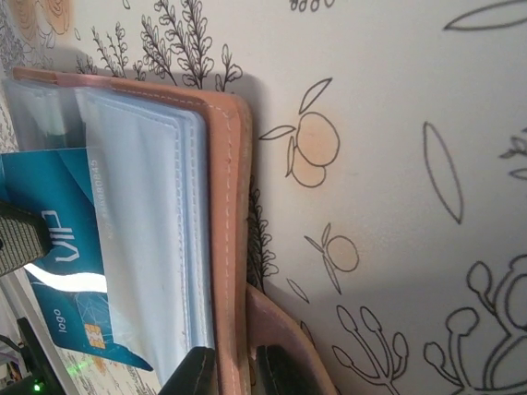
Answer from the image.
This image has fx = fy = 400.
Input: can u tell if the blue credit card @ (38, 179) is left or right of gripper
Tell me briefly.
Output: Left, that's it.
Input: If the hand keeps moving straight where it points, how far until the fingertips are level with the card holder @ (147, 149)? Tell me briefly.
Output: Approx. 0.8 in.
Input: how far up or down should you move the gripper, in its own frame, to line up on the card holder @ (147, 149)? Tell me briefly.
Output: Approximately 1.9 in up.
